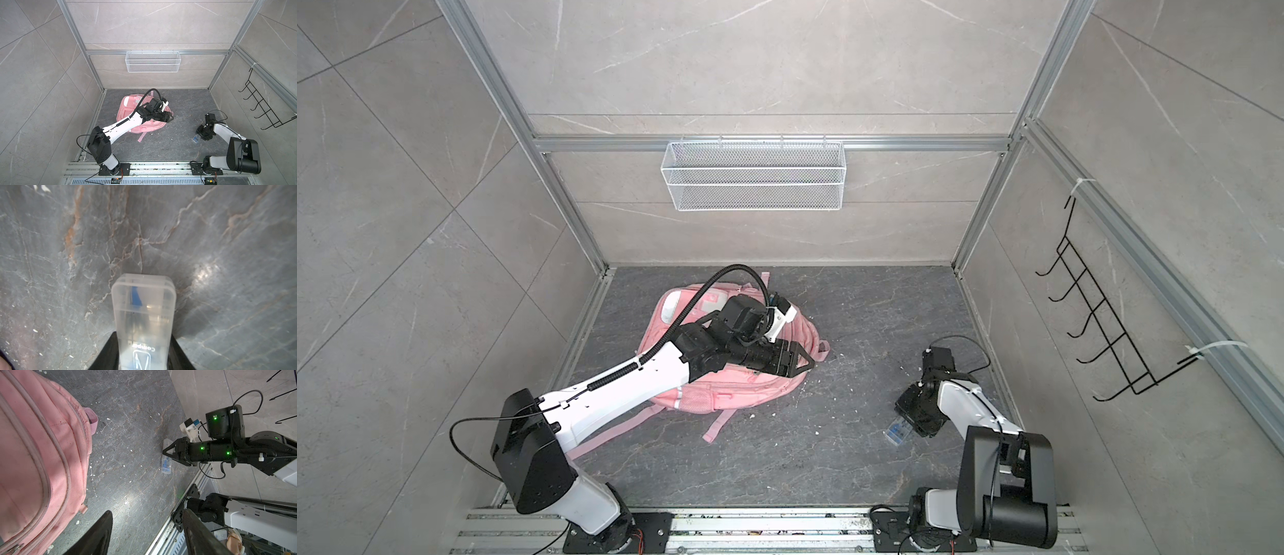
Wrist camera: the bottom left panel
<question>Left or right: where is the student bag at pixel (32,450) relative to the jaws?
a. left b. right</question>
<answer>a</answer>
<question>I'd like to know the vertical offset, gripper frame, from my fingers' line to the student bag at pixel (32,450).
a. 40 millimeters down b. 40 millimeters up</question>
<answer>b</answer>
